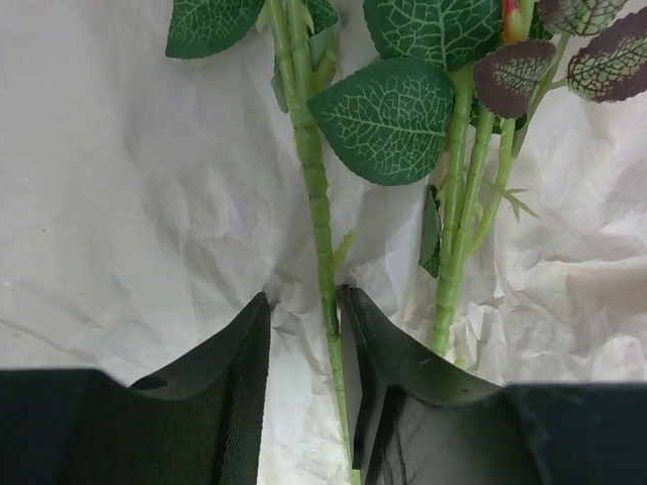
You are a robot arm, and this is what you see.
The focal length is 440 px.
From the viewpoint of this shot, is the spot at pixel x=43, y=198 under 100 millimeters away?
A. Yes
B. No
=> B
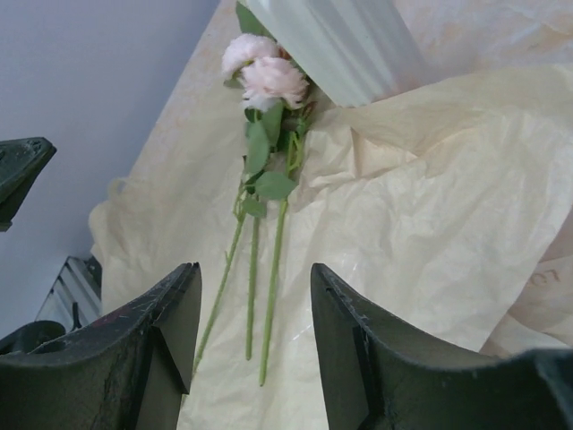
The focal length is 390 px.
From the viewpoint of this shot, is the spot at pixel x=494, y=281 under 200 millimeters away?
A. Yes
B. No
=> B
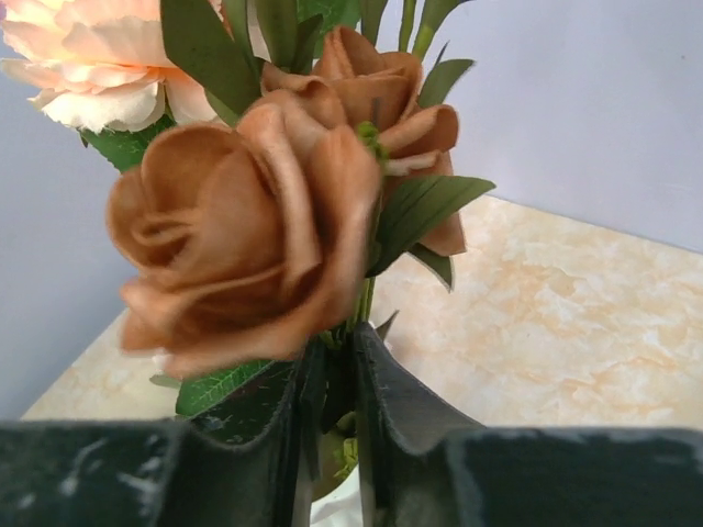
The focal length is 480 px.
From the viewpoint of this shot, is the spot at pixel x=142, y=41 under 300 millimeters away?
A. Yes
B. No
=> A
